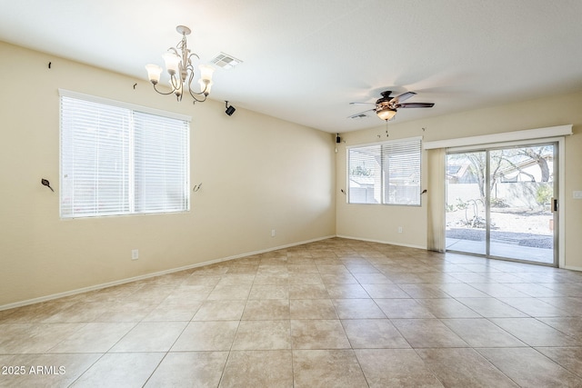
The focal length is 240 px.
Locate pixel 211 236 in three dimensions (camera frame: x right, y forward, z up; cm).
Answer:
(-139, 418, -75)

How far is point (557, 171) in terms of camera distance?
397cm

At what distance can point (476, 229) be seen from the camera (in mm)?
4742

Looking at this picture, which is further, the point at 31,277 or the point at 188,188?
the point at 188,188

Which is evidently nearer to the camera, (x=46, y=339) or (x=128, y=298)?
(x=46, y=339)

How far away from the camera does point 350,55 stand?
2799mm

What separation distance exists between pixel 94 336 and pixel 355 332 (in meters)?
2.27

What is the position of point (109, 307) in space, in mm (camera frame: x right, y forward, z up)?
(-1964, 2590, -1230)

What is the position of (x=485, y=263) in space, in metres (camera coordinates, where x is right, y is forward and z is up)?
(3.40, 4.19, -1.23)

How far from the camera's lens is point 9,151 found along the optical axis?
8.42 ft

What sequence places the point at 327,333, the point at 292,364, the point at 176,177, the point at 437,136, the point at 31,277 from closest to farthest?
1. the point at 292,364
2. the point at 327,333
3. the point at 31,277
4. the point at 176,177
5. the point at 437,136

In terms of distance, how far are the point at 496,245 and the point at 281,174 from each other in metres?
4.41

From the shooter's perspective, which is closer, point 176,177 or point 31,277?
point 31,277

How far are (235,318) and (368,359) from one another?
127 centimetres

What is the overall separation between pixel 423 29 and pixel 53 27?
3609mm

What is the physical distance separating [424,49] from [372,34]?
69 cm

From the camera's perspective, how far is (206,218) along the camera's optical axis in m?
4.12

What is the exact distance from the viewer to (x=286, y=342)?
1.99 meters

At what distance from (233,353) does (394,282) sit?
2.40m

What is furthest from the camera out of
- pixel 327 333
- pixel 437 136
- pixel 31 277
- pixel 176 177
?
pixel 437 136

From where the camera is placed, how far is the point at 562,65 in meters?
2.97

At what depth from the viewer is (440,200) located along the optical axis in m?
5.01

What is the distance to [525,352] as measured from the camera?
6.09ft
